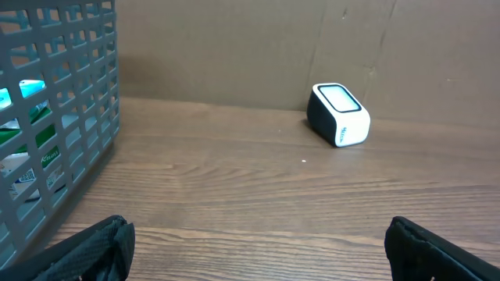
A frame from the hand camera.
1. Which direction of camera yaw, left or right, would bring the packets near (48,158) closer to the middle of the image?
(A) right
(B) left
(B)
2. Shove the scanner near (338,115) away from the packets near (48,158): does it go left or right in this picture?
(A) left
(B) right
(B)
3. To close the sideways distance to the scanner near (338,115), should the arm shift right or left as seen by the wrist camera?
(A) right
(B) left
(A)
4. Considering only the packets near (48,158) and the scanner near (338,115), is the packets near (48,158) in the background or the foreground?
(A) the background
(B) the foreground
(B)
